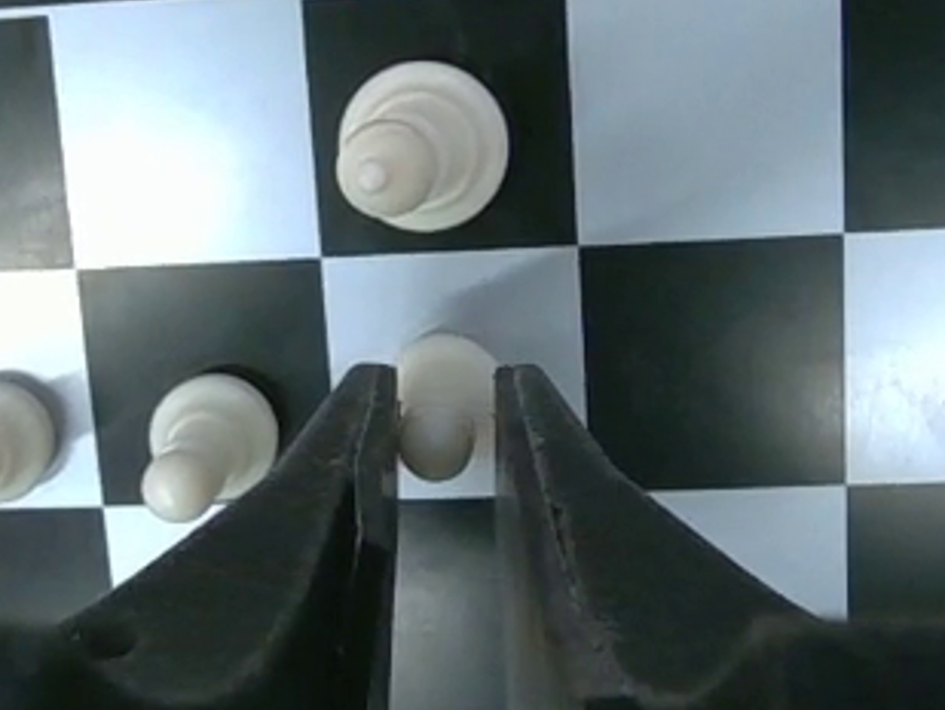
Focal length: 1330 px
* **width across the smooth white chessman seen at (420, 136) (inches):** 0.8
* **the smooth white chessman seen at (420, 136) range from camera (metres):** 0.154
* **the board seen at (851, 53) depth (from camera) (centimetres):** 15.4
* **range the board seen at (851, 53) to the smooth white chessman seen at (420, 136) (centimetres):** 5.1
